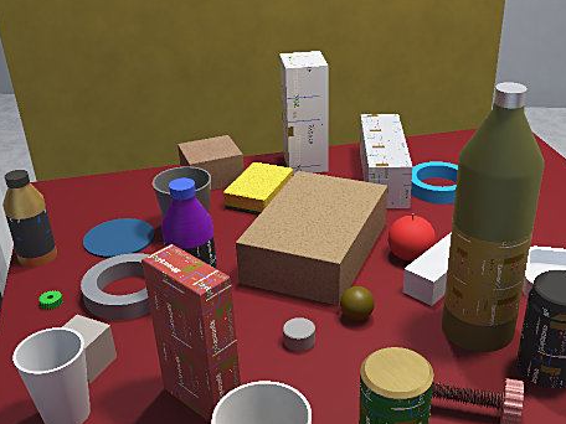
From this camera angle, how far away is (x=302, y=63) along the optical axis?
114.1cm

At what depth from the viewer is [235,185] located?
1.133 metres

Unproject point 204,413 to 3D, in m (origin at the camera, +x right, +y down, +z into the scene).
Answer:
(-0.083, 0.213, 0.748)

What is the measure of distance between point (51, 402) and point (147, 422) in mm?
100

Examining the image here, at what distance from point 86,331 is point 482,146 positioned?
481mm

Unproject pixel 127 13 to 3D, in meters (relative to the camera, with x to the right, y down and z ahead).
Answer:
(-0.275, -0.352, 1.275)

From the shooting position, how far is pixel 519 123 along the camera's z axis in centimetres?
70.3

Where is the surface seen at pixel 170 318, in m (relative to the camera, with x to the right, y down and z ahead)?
(-0.112, 0.106, 0.713)

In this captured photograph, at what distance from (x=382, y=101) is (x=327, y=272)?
0.667 meters

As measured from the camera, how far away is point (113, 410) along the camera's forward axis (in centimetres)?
76.9

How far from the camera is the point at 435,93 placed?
1.477 m

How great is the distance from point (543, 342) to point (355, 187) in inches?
15.23

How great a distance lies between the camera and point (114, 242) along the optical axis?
105.4 centimetres

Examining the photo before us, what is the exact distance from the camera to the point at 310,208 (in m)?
0.991

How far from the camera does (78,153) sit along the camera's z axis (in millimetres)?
1386

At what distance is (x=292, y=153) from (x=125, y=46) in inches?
14.72

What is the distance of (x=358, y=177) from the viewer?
1208 mm

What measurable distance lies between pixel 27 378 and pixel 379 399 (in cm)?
34.5
